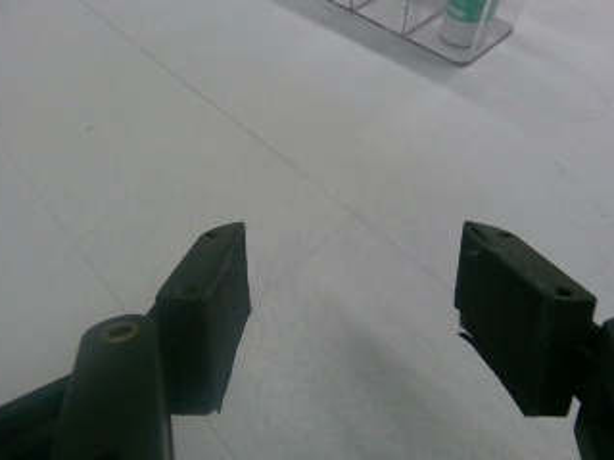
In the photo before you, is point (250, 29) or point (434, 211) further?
point (250, 29)

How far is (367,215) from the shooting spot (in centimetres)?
17.6

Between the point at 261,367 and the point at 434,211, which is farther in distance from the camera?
the point at 434,211

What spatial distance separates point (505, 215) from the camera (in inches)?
6.84

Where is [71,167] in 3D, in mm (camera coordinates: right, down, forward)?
(-110, -29, 197)

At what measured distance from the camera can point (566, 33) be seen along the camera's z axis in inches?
9.68

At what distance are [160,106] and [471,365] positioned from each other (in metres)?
0.190

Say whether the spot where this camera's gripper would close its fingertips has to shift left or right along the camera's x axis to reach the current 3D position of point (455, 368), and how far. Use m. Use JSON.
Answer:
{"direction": "right", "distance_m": 0.039}

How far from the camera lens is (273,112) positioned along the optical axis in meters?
0.214

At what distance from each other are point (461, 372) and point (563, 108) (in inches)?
6.04

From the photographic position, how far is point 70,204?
18.4 centimetres

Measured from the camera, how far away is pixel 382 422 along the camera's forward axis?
5.17 inches

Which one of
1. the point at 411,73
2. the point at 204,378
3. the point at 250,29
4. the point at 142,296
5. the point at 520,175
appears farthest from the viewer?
the point at 250,29

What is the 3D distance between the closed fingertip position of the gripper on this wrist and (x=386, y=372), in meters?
0.052

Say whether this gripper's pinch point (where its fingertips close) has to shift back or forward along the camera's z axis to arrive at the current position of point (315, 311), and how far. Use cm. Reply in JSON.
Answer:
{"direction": "forward", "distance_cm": 4.0}

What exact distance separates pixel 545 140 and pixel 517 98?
31 mm

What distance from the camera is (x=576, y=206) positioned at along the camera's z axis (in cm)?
17.6

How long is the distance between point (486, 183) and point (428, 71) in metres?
0.081

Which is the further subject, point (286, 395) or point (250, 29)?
point (250, 29)

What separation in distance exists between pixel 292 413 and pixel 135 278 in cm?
7.9

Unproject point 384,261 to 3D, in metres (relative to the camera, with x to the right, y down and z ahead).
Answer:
(0.031, 0.012, 0.163)

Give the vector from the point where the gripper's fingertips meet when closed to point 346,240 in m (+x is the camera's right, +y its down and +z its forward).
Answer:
(0.005, -0.002, 0.057)

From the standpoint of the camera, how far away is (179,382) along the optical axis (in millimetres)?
73

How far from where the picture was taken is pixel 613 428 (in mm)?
59

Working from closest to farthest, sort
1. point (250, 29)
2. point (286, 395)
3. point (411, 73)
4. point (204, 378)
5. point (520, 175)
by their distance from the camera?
point (204, 378)
point (286, 395)
point (520, 175)
point (411, 73)
point (250, 29)

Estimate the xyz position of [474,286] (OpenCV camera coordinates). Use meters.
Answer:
(0.037, 0.012, 0.091)

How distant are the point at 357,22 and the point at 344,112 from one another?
84mm
